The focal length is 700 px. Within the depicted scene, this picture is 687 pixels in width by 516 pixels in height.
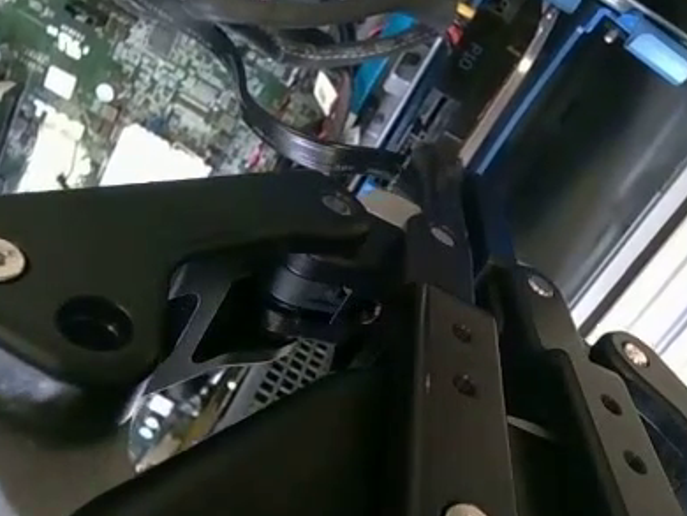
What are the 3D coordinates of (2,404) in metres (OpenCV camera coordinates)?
(-0.033, 0.014, 0.073)

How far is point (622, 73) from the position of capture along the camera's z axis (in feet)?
0.827

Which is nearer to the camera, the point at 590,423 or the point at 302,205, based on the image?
the point at 590,423

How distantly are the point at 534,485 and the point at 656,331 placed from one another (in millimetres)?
302

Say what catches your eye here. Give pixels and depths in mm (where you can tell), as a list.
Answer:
- red-marked plug (455, 34): 171 mm
- flat black disk wire (309, 154)

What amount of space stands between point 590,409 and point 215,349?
0.056 meters

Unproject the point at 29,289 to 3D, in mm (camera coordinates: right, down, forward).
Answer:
(-32, 3, 76)

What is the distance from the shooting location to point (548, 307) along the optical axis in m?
0.117

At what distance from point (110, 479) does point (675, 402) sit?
0.268 feet

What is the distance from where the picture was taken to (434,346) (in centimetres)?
8.9

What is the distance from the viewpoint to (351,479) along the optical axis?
0.249 feet

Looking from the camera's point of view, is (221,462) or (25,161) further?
(25,161)

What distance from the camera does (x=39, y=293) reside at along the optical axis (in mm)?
76

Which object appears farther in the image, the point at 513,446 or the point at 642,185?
the point at 642,185

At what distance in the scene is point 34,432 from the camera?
0.074 meters

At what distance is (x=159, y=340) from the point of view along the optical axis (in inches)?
3.06

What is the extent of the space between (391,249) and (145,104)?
257 mm

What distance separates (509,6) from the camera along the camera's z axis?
168mm
